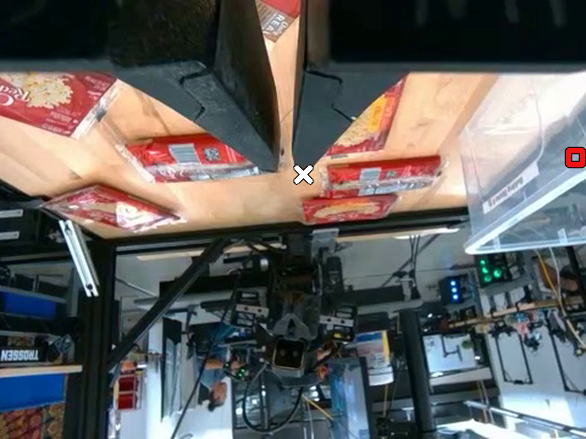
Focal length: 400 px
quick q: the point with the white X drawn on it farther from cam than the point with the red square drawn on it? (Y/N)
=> Y
